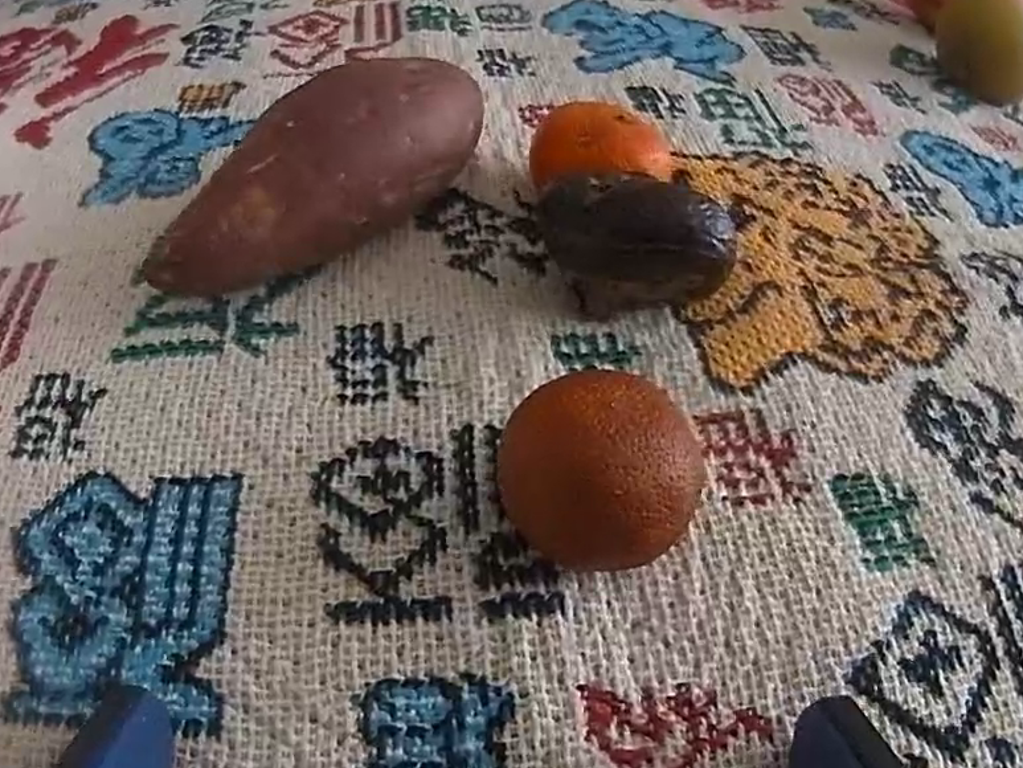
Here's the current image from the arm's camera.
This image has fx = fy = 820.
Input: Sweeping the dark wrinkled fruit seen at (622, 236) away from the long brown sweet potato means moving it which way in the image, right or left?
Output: right
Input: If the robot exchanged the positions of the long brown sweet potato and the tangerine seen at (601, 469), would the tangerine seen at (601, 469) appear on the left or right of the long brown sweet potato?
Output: left
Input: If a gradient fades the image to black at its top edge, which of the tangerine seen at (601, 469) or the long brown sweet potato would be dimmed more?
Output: the long brown sweet potato
